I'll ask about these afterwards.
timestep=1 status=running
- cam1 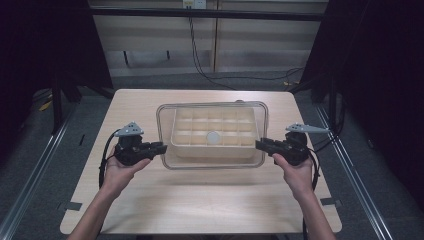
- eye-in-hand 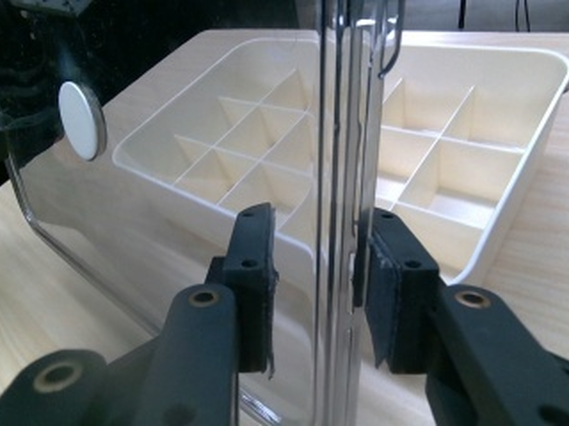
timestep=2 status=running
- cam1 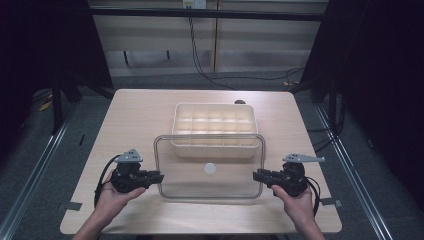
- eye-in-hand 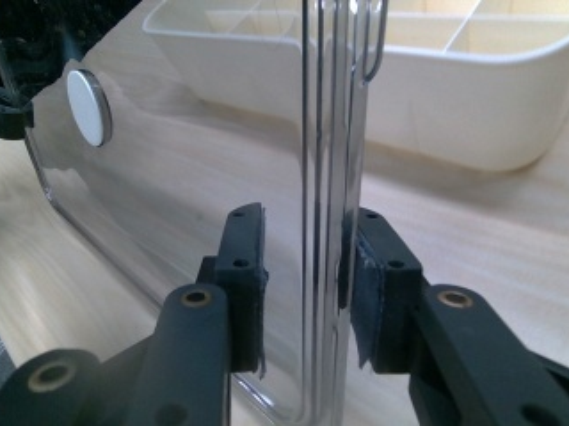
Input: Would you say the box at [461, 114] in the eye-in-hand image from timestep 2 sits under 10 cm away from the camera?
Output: No
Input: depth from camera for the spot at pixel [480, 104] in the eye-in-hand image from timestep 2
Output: 16.8 cm
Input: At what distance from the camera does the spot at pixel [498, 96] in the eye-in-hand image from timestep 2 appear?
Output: 16.1 cm
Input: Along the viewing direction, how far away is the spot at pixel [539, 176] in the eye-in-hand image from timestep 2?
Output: 19.7 cm
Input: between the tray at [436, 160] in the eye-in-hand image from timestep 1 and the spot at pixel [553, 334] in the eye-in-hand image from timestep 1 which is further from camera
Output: The tray at [436, 160] in the eye-in-hand image from timestep 1
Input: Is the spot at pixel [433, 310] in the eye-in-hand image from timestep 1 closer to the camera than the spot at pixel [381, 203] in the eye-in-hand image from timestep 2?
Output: Yes
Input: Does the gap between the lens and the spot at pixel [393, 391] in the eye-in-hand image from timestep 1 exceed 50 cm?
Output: No
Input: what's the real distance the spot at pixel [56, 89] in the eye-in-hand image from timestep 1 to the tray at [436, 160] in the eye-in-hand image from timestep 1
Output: 24.1 cm
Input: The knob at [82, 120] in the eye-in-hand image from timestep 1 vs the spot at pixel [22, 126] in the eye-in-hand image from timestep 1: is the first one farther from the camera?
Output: No
